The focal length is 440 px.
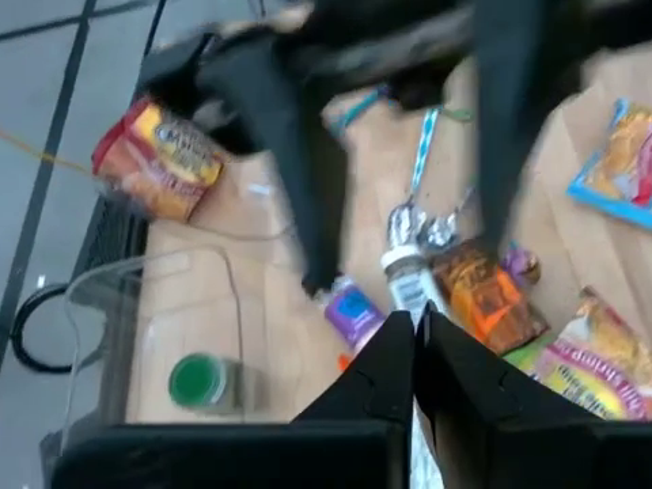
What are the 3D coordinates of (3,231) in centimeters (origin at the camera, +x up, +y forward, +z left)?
(5.2, 193.2, 131.5)

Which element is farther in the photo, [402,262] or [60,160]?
[60,160]

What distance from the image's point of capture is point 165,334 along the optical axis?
0.520m

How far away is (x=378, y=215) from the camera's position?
51.1cm

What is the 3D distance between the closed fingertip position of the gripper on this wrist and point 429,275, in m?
0.324

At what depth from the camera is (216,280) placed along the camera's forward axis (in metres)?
0.533

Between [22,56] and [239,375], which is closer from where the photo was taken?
[239,375]

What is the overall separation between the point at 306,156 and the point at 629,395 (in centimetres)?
34.6

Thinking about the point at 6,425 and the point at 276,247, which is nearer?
the point at 276,247

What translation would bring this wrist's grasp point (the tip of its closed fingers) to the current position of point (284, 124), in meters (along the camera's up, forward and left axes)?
(0.057, 0.030, 0.034)

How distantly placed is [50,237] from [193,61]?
198.7cm

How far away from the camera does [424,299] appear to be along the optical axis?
40.9cm

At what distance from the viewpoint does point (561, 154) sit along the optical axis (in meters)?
0.480

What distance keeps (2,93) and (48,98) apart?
0.313 metres

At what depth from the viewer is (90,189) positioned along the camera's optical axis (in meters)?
1.909

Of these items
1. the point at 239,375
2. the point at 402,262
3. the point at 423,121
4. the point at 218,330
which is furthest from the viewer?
the point at 423,121

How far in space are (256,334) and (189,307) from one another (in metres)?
0.094

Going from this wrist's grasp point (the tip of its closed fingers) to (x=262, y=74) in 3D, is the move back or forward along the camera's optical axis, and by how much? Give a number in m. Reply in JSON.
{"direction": "forward", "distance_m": 0.031}

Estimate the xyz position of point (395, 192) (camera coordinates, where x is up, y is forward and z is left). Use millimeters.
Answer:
(62, 518, -84)

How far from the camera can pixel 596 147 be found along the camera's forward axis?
0.471 metres

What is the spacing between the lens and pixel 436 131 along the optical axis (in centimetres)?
53.9

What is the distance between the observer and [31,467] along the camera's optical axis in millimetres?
1436

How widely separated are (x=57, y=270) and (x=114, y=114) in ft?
2.500

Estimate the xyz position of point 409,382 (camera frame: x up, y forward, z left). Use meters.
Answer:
(-0.022, 0.069, -0.013)

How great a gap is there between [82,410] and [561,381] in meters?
0.443

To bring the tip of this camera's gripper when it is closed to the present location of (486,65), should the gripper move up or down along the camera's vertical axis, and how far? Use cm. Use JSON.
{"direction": "up", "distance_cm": 6.6}

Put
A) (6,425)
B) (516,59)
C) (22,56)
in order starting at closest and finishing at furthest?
(516,59)
(6,425)
(22,56)
